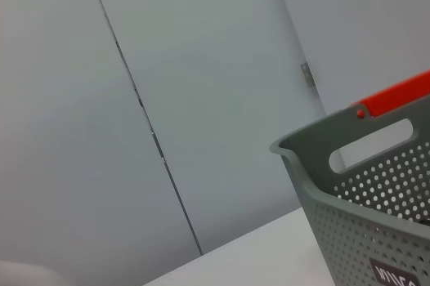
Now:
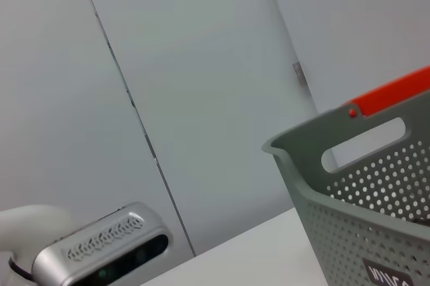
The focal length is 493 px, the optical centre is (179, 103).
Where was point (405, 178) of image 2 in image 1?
[413, 179]
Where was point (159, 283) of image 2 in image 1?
[166, 281]
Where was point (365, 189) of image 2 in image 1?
[372, 189]
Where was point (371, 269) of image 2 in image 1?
[378, 269]
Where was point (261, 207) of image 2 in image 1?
[267, 206]
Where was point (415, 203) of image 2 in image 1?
[422, 204]
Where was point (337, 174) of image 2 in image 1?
[344, 175]
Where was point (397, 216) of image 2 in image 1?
[404, 216]
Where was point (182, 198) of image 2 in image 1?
[189, 197]
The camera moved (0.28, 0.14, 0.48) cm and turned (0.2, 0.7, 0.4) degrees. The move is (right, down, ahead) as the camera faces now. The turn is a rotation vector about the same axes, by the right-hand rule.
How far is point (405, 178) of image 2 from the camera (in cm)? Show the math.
Same point in image 1: (413, 179)
Lens distortion: small
Corrected for the turn = (413, 179) rotated by (-0.2, -0.7, -0.4) degrees = (406, 179)
Parallax in x = 406 - 405 = 1 px, too small to triangulate
Depth by eye ~ 55.9 cm
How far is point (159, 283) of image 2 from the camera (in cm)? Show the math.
Same point in image 1: (166, 281)
Lens distortion: small
Corrected for the turn = (166, 281) rotated by (-0.2, -0.7, -0.4) degrees = (161, 283)
Parallax in x = 161 - 159 = 2 px, too small to triangulate
Depth by eye ~ 76.1 cm
